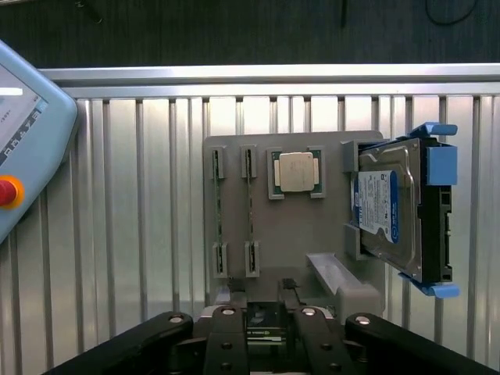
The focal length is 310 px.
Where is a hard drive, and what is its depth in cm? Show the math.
Location: (401, 210)
Endpoints: (400, 270), (404, 138)
Span in pixels = √((404 - 400)² + (270 - 138)²) = 132 px
Physical span ≈ 10.3 cm
Distance from the camera = focal length · physical span / span in pixels = 310 · 10.3 / 132 = 24.2 cm
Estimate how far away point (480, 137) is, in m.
0.362
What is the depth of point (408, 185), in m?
0.221
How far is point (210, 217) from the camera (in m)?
0.366
